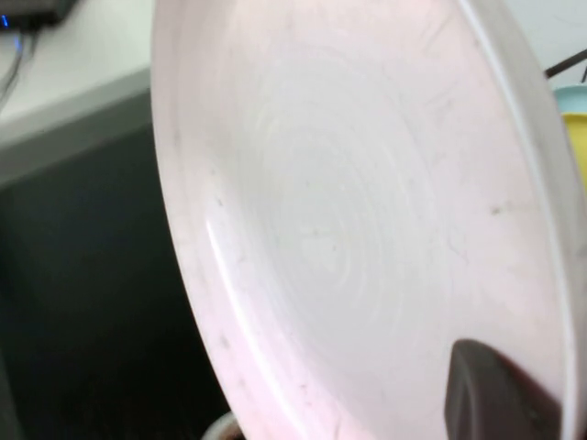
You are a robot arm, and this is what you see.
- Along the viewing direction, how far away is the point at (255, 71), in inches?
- roughly 7.2 inches
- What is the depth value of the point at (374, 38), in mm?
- roughly 132 millimetres
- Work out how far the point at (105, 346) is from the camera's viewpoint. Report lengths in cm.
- roughly 49.0 centimetres
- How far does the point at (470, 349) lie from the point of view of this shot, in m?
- roughly 0.109 metres
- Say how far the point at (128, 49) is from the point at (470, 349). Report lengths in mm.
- roughly 753 millimetres
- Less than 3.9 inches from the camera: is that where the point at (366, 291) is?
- no
